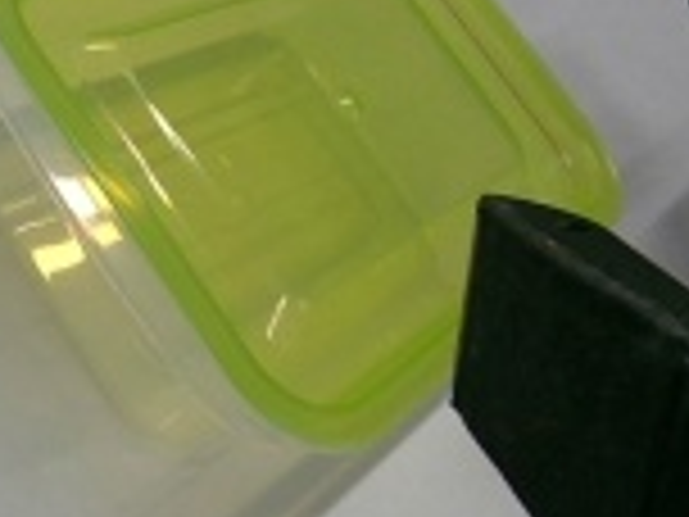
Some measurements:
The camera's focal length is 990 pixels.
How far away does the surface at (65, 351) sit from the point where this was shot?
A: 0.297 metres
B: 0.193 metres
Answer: B
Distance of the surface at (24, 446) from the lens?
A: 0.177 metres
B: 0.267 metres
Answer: A
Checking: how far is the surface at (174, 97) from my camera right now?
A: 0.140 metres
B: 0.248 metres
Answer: B
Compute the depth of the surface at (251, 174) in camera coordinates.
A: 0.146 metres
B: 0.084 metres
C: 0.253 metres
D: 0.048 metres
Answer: C
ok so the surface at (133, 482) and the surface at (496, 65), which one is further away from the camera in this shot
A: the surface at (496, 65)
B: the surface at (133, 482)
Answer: A
